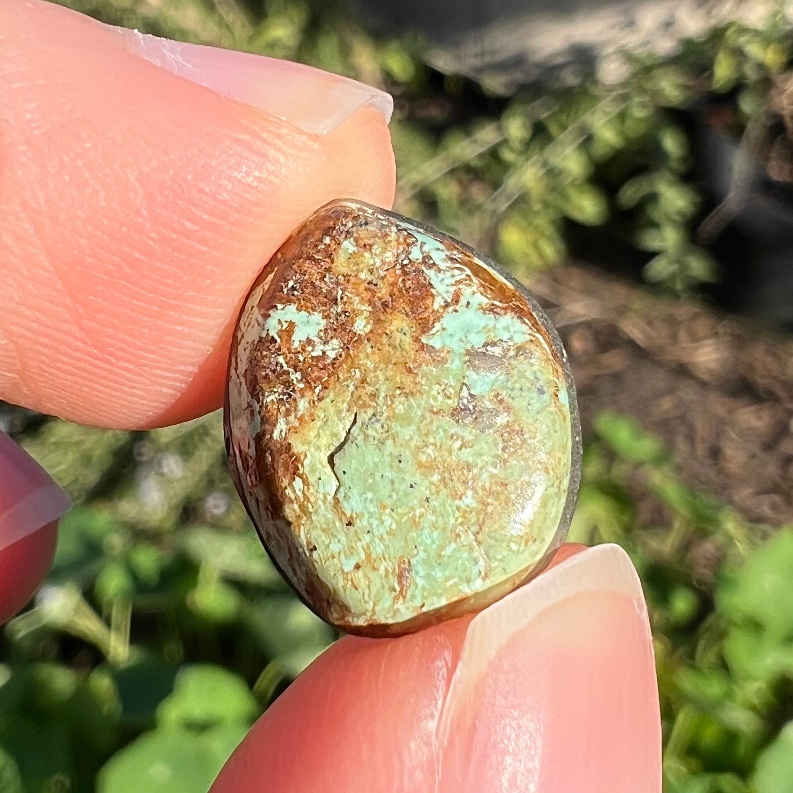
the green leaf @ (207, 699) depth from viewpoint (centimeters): 23
